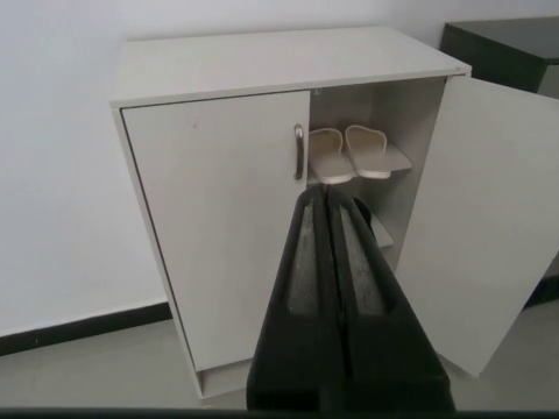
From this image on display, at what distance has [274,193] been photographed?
0.58m

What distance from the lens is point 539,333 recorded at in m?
1.07

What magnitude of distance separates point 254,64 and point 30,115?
1.421ft

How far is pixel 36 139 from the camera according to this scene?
71.0 centimetres

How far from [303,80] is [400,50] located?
21.6 cm

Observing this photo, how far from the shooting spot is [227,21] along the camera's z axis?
0.67 metres

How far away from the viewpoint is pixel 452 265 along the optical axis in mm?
713

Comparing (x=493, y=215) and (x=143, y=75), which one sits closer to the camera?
(x=143, y=75)

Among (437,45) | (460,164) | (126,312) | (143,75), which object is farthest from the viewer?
(126,312)

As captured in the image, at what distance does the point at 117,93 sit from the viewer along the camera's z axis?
1.445 feet

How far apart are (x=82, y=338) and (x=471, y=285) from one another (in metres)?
0.97

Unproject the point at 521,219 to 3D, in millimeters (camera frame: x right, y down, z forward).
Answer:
(384, 16, 587)

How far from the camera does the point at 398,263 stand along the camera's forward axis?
802mm

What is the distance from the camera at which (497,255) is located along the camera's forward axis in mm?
641

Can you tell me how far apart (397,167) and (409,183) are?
5.3 centimetres

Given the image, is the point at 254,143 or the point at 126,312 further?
the point at 126,312

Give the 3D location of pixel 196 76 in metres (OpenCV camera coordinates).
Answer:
(-0.106, -0.170, 0.491)

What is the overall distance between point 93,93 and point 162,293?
0.55 metres

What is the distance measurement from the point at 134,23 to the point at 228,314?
1.764 feet

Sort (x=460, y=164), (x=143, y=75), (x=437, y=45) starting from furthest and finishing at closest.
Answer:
(x=437, y=45) → (x=460, y=164) → (x=143, y=75)

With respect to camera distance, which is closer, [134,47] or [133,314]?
[134,47]

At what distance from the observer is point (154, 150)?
476mm

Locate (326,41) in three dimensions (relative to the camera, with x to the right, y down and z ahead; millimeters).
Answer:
(80, -285, 642)
